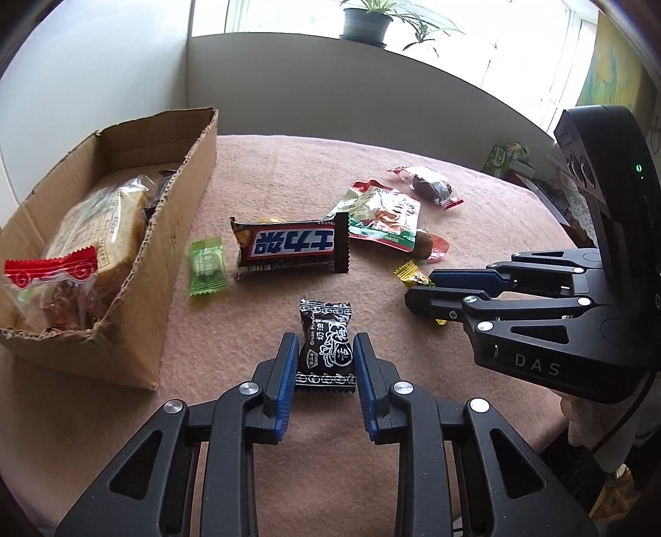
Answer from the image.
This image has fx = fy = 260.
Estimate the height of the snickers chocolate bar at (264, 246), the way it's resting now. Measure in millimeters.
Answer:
30 mm.
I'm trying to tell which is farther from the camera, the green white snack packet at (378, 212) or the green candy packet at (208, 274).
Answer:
The green white snack packet.
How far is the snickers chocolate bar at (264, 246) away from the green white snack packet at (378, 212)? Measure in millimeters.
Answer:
102 mm.
